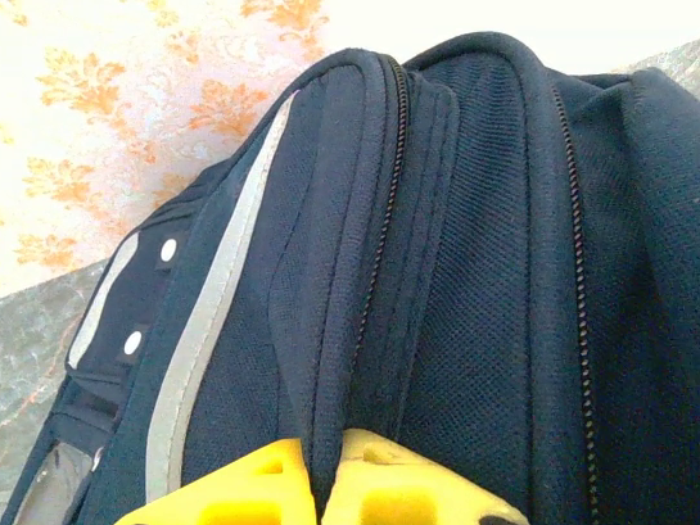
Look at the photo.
> Figure out the depth difference between the spot at column 111, row 227 and the closer spot at column 419, row 280
In centimetres, please. Digits only.
32.9
> Is the spot at column 402, row 234 further back in the scene than the spot at column 5, row 27?
nope
> Looking at this photo, what's the depth of the spot at column 424, row 317 in centimetres? Digits only.
10.0
